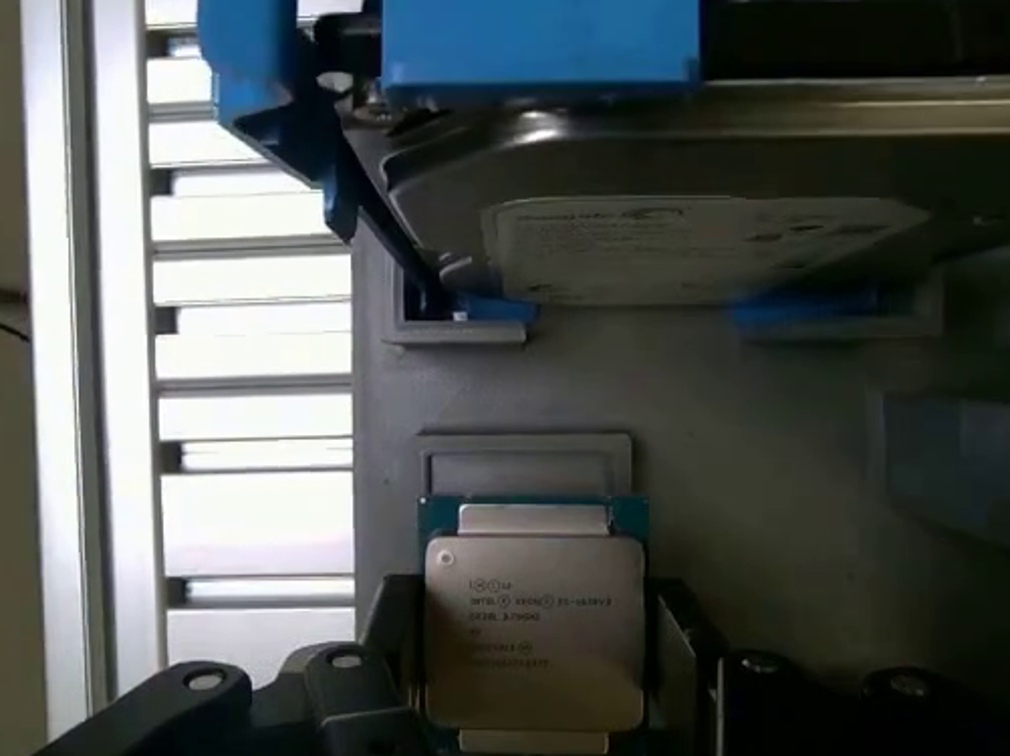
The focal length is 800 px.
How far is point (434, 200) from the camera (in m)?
0.097
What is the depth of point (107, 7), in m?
0.230
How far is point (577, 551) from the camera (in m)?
0.142
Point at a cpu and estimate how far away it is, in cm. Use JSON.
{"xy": [535, 617], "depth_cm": 14.2}
